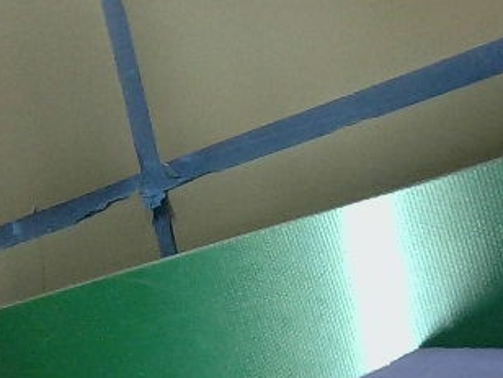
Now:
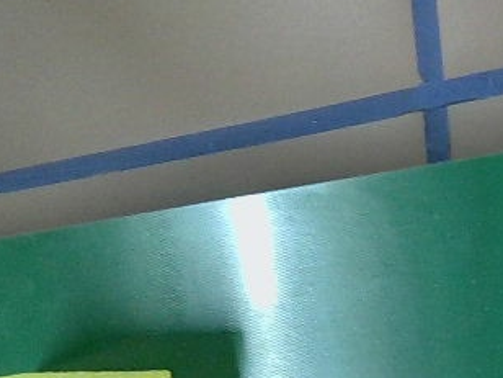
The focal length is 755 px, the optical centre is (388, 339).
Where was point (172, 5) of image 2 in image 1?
out of view
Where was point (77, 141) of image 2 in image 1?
[308, 88]
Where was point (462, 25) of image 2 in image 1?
out of view
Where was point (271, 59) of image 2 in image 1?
out of view
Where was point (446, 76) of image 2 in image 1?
out of view
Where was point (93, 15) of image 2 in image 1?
out of view
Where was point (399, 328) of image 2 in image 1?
out of view
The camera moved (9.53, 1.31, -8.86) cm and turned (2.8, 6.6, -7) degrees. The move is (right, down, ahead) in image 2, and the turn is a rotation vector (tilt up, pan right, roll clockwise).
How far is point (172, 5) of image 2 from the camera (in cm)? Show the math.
Same point in image 1: out of view, so can't triangulate
Depth by eye ≈ 32.6 cm
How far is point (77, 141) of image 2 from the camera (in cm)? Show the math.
Same point in image 1: (308, 88)
Lens distortion: small
With the camera's turn undone = (308, 88) rotated by (-2.8, -6.6, 7) degrees = (250, 111)
Parallax in x = 250 − 77 = 173 px
Pixels from centre = 250 − 388 = -138 px
Depth = (focal length × move right − pixels from centre × move ahead) ÷ parallax = (755 × 9.53 − (-138) × (-8.86)) ÷ 173 = (7195.15 − 1222.68) ÷ 173 = 5972.47 ÷ 173 = 34.5 cm
